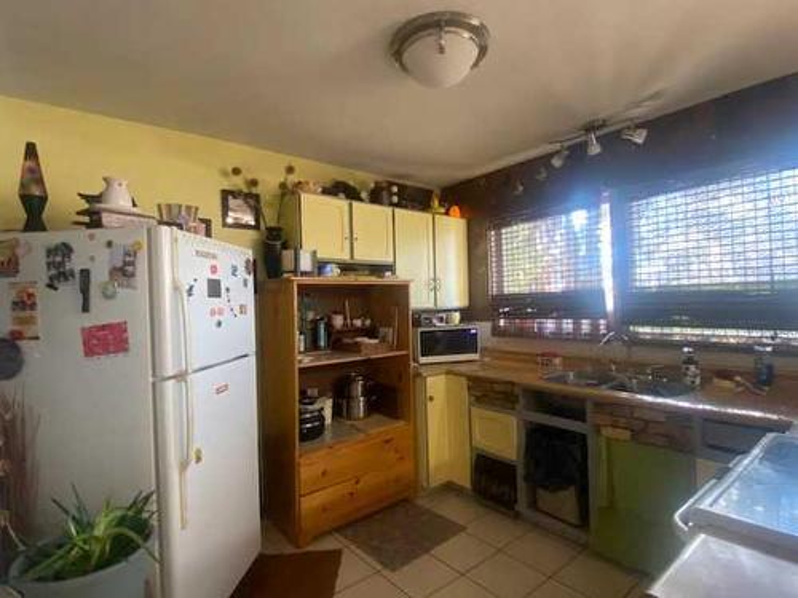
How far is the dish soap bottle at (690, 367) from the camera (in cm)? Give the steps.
Opposite edges: (688, 346), (694, 388)
Physical size ~ 22.8 cm
Size in the image = sqrt((694 - 688)**2 + (388 - 346)**2) = 42 px
Focal length ~ 410 px
Depth = focal length * physical size / size in the image = 410 * 22.8 / 42 = 222.6 cm
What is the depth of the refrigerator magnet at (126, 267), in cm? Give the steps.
Opposite edges: (124, 243), (124, 288)
Physical size ~ 16.6 cm
Size in the image = 288 - 243 = 45 px
Depth = focal length * physical size / size in the image = 410 * 16.6 / 45 = 151.2 cm
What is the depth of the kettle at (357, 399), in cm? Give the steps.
Opposite edges: (355, 372), (355, 420)
Physical size ~ 33.3 cm
Size in the image = 420 - 372 = 48 px
Depth = focal length * physical size / size in the image = 410 * 33.3 / 48 = 284.4 cm
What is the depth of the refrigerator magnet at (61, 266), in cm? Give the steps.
Opposite edges: (57, 242), (58, 289)
Physical size ~ 17.0 cm
Size in the image = sqrt((58 - 57)**2 + (289 - 242)**2) = 47 px
Depth = focal length * physical size / size in the image = 410 * 17.0 / 47 = 148.3 cm
